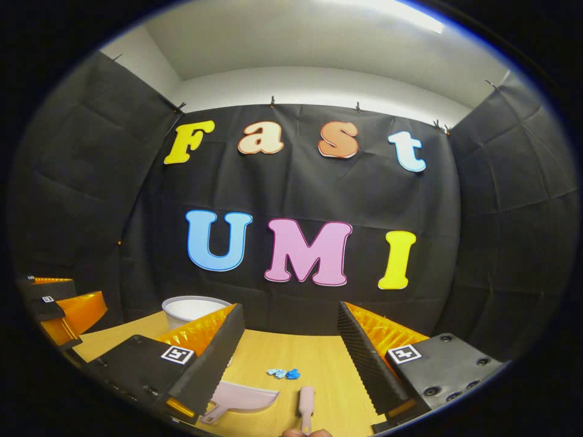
Q1. At what distance from the camera does the surface at (396, 110) appear? Report lengths in meters. Return JSON.
A1. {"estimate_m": 1.024}

Q2. Of the surface at (427, 165) and the surface at (377, 301), which has the smaller depth? Return JSON.
A2. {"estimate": "surface at (377, 301)"}

Q3. Roughly how far is the surface at (277, 365) from the surface at (156, 282) in the actual scene? Report lengths in meters. Return JSON.
A3. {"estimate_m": 0.759}

Q4. how far behind the surface at (277, 365), depth-wise, is the surface at (190, 287)? Report lengths in meters. Return JSON.
A4. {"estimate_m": 0.312}

Q5. How far does the surface at (427, 165) sit from the surface at (396, 110)? Report lengths in meters. Return JSON.
A5. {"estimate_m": 0.527}

Q6. The surface at (211, 222) and the surface at (377, 301): distance? Report lengths in meters. Return JSON.
A6. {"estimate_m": 0.869}

Q7. If I'm looking through this camera, how far away is the surface at (156, 282)? Report lengths in meters. Return JSON.
A7. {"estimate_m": 0.793}

Q8. Please tell me the depth of the surface at (211, 222) as seen from the camera. Report lengths in meters. Return JSON.
A8. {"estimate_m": 0.836}

